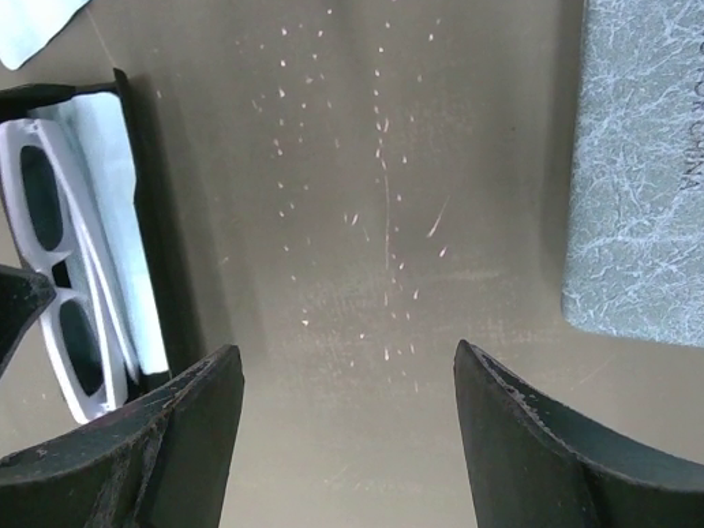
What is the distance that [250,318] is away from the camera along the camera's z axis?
0.265 metres

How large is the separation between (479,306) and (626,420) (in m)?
0.074

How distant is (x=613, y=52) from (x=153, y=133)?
199 mm

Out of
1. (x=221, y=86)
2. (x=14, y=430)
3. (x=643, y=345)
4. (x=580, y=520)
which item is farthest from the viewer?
(x=14, y=430)

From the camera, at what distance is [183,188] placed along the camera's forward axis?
10.20 inches

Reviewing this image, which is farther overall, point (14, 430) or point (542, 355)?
point (14, 430)

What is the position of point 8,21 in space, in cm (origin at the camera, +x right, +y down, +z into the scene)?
(-17.1, -12.1, 27.1)

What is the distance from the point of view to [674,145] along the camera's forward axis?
0.485 feet

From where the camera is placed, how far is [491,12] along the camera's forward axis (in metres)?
0.188

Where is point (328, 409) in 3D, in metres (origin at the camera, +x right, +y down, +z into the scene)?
(-0.012, 0.072, 0.263)

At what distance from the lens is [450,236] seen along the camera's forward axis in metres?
0.215

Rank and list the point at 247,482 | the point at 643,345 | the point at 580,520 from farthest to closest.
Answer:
the point at 247,482 > the point at 643,345 > the point at 580,520

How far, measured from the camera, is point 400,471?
256 millimetres

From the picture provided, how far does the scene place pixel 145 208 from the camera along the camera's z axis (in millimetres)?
259

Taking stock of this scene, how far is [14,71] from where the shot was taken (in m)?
0.279

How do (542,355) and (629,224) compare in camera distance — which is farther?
(542,355)

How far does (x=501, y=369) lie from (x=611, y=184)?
2.85 inches

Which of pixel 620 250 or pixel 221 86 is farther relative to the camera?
pixel 221 86

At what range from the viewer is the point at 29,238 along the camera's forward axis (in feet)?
0.803

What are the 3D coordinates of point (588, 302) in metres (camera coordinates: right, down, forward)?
(0.076, 0.012, 0.169)

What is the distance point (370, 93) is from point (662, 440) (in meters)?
0.179

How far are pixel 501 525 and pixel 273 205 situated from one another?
174mm

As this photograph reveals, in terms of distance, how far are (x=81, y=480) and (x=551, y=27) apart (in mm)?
189
